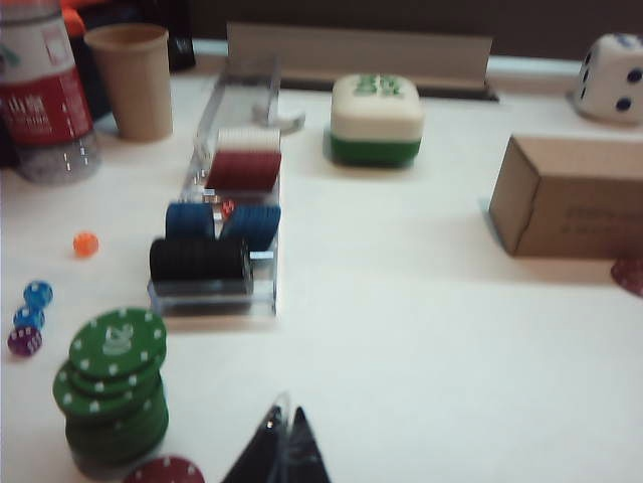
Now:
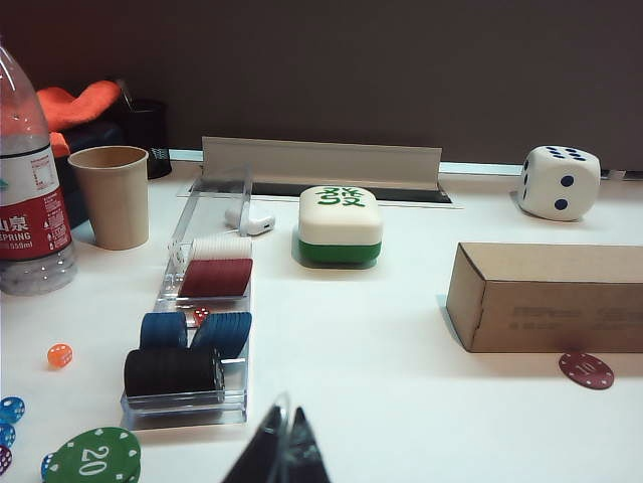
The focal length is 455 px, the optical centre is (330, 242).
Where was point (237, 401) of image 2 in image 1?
[266, 295]
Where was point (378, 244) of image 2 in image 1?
[418, 141]
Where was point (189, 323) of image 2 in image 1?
[216, 218]
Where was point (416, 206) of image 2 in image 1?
[460, 105]
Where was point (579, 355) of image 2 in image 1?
[634, 263]
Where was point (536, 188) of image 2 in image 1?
[597, 85]
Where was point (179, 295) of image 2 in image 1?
[205, 188]
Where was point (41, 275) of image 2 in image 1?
[64, 165]
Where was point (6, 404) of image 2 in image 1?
[33, 289]
